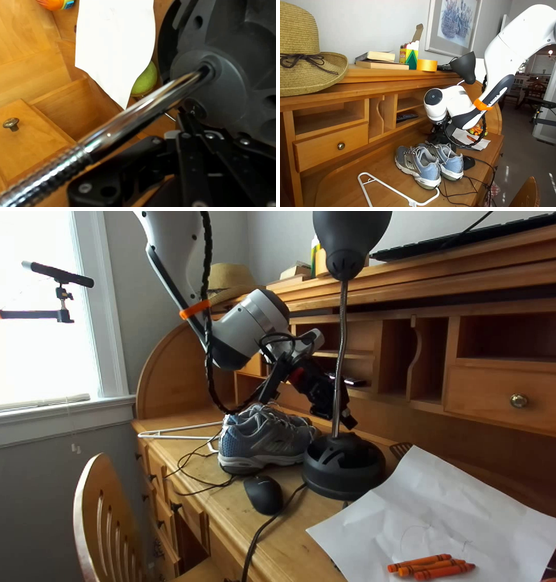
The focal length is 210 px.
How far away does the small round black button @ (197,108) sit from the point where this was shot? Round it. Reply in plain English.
I'd say 0.17 m.
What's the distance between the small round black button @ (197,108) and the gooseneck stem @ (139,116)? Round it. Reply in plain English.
They're about 0.08 m apart.
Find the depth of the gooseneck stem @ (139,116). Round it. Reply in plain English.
The camera is 0.11 m from the gooseneck stem @ (139,116).
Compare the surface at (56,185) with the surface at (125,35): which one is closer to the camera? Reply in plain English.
The surface at (56,185) is in front.
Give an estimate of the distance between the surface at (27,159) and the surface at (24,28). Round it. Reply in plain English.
Straight line: 0.34 m.
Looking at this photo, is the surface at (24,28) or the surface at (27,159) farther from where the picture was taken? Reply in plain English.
I'd go with the surface at (24,28).
